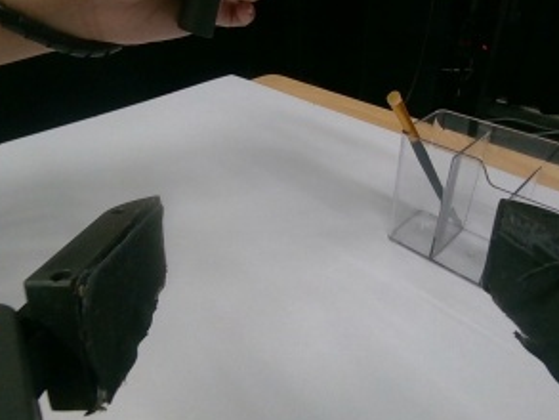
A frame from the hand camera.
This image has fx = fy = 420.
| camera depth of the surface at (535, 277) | 7.3 centimeters. |
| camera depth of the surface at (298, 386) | 25.4 centimeters. |
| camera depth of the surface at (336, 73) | 164.7 centimeters. |
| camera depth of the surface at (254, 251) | 35.5 centimeters. |
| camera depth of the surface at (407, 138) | 29.9 centimeters. |
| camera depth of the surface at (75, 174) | 46.6 centimeters. |
